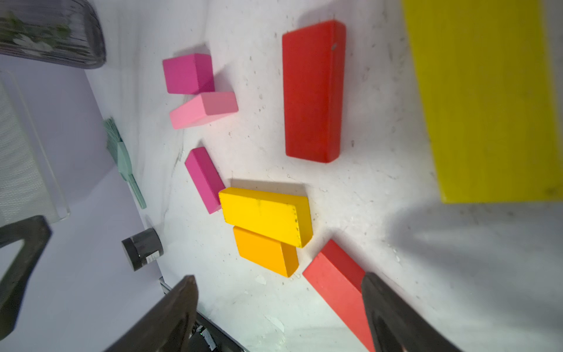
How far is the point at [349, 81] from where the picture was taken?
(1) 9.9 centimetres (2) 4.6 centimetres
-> 1
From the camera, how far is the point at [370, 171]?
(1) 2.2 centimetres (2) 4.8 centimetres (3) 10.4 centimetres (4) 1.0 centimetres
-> 3
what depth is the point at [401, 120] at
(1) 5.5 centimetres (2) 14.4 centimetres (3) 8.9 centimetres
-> 3
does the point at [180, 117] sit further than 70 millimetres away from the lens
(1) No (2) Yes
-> 2
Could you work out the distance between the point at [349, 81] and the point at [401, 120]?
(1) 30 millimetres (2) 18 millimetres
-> 1
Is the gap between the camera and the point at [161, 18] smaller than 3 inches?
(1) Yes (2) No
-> 2
